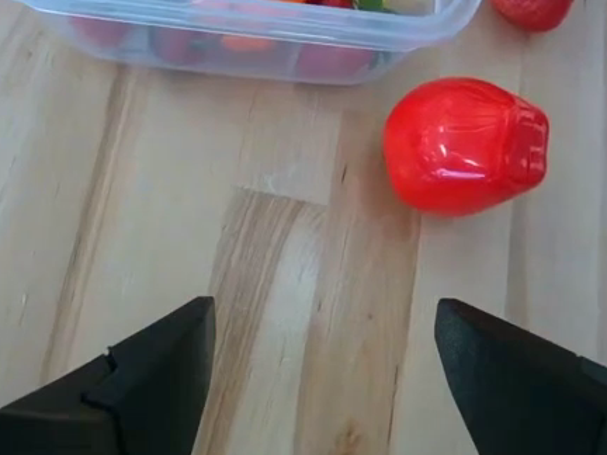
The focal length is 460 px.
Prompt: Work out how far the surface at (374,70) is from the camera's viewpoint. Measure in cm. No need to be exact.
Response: about 20 centimetres

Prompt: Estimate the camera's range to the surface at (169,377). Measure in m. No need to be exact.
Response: about 0.07 metres

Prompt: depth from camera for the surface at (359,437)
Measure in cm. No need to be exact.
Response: about 19 centimetres

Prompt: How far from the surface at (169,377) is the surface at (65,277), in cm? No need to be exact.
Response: about 13 centimetres

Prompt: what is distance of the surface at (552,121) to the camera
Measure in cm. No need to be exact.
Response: about 24 centimetres

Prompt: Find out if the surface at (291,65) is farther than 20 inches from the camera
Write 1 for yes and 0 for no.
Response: 0

